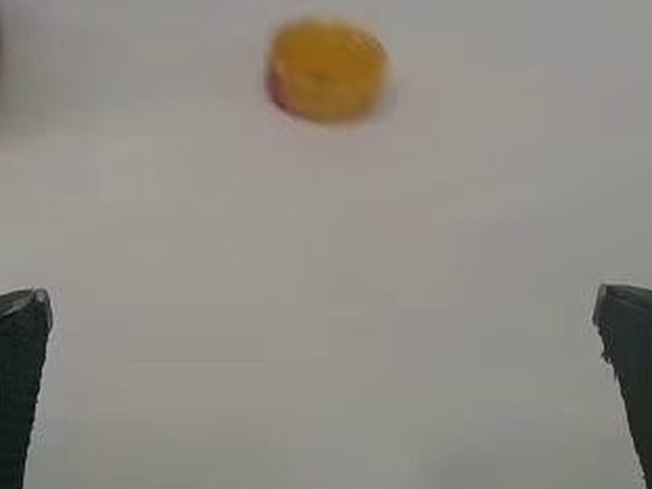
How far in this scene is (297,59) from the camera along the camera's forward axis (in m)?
0.224

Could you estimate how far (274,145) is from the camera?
0.213m

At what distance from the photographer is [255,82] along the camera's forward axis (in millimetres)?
227

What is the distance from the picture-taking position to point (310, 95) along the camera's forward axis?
21.9cm

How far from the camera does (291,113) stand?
0.221 meters
